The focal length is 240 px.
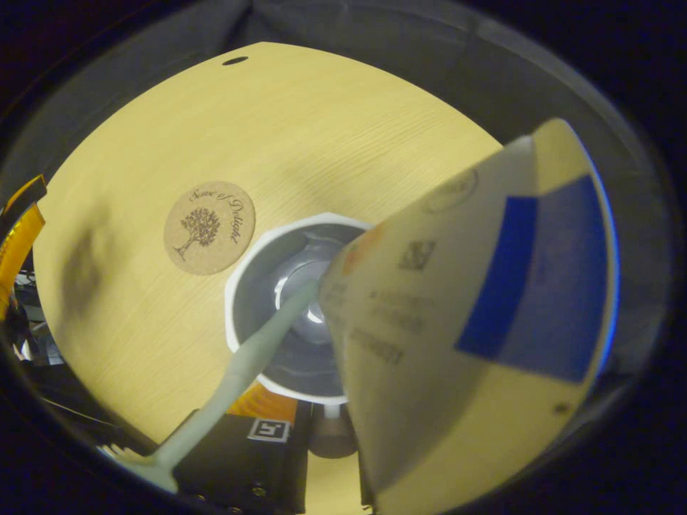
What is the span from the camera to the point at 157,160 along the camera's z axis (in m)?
0.182

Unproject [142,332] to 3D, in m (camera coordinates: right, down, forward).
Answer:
(-0.198, 0.083, 0.150)

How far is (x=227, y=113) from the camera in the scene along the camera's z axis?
202 mm

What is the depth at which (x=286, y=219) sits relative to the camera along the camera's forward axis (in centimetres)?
18.7

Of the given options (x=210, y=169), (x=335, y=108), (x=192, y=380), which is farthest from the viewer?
(x=335, y=108)

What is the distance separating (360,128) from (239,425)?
11.35 inches

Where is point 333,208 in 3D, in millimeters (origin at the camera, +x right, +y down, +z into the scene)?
(-8, -48, 195)

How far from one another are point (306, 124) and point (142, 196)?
8.13 inches

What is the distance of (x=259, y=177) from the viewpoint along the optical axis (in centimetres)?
19.1

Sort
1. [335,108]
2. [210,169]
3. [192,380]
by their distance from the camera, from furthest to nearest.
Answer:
[335,108] → [210,169] → [192,380]

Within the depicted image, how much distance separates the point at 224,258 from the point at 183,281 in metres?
0.048

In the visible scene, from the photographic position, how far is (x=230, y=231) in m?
0.178

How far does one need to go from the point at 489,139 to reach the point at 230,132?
34.5 centimetres

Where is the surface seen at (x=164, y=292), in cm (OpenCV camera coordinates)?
(-16.4, 3.5, 16.2)

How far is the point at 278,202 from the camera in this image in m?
0.189

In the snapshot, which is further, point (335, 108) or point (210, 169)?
point (335, 108)

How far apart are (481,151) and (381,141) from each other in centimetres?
14.8

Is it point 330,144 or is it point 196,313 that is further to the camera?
point 330,144

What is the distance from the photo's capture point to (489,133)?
27.2 cm

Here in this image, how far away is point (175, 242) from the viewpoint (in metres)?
0.170

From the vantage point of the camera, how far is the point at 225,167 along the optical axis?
0.189m

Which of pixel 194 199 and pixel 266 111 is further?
pixel 266 111

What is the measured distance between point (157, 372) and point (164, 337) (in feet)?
0.170
